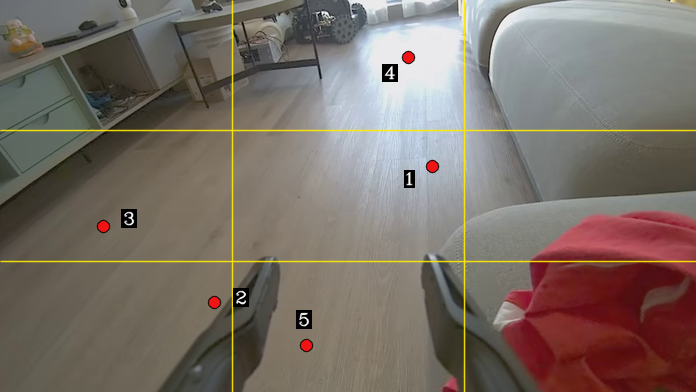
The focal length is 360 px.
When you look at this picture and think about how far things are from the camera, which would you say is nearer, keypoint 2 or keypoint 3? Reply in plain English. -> In this photo, of keypoint 2 and keypoint 3, the one closer to the camera is keypoint 2.
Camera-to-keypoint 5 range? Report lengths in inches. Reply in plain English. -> Measured from the camera, keypoint 5 is 28.2 in away.
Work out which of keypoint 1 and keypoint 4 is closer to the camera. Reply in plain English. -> Between keypoint 1 and keypoint 4, the one more in the foreground is keypoint 1.
